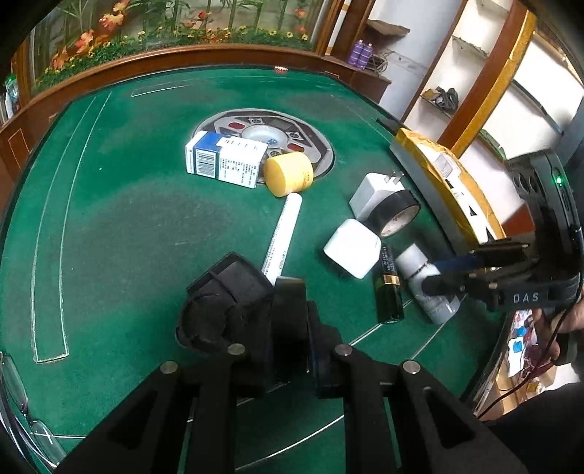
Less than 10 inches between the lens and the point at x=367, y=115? nope
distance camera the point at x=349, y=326 6.3 inches
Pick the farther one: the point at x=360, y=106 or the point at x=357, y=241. the point at x=360, y=106
